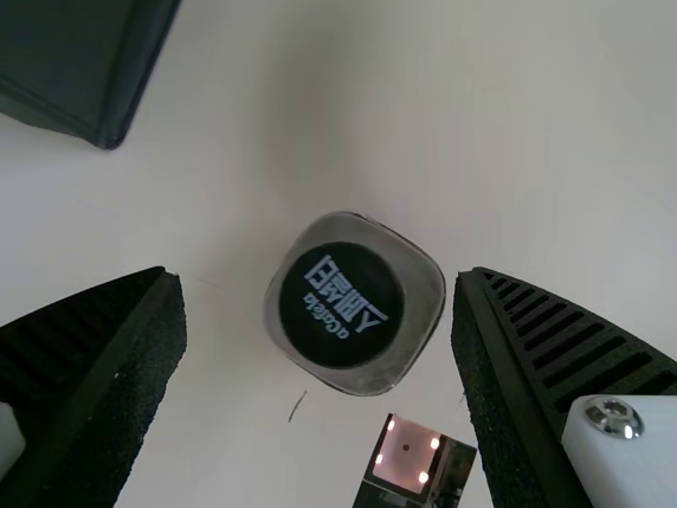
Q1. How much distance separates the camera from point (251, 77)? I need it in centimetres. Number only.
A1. 31.4

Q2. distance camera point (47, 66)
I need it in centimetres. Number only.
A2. 25.6

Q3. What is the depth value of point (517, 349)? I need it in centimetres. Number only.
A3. 8.8

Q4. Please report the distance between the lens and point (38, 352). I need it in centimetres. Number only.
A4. 8.6

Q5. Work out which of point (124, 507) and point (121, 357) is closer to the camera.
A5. point (121, 357)

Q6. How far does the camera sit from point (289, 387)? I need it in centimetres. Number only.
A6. 29.9

